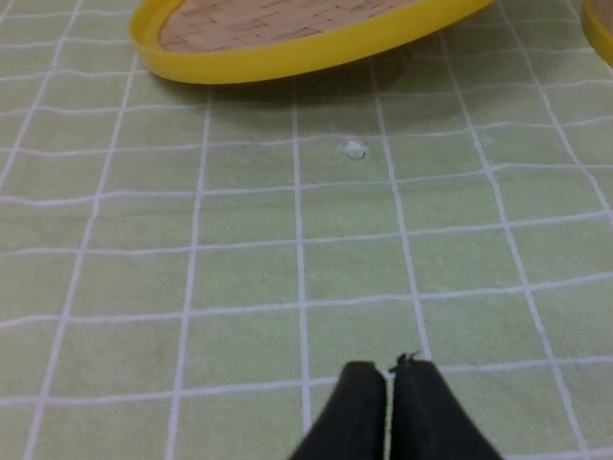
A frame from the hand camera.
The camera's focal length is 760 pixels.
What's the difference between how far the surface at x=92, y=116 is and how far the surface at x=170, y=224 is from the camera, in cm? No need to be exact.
7 centimetres
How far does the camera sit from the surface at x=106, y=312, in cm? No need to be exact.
32 centimetres
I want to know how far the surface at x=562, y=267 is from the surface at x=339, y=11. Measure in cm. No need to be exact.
24 centimetres
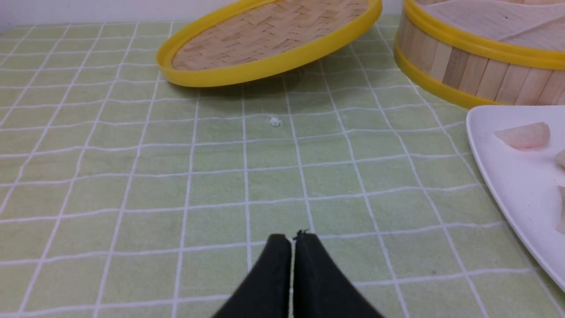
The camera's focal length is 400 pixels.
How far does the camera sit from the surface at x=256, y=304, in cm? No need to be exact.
8 centimetres
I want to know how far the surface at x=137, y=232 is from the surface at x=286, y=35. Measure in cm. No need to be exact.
31 centimetres
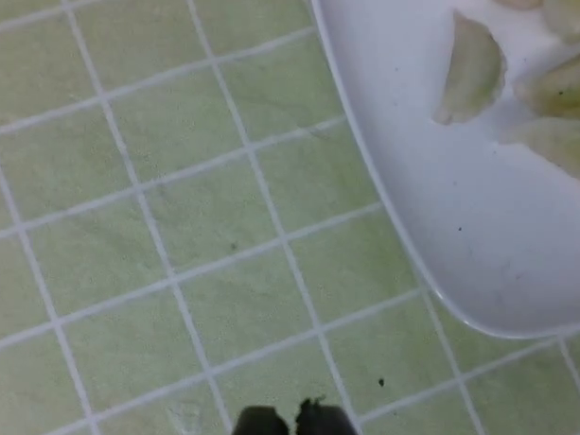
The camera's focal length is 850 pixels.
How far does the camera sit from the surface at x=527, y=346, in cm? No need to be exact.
36 centimetres
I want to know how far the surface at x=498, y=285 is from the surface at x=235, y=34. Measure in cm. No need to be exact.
15 centimetres
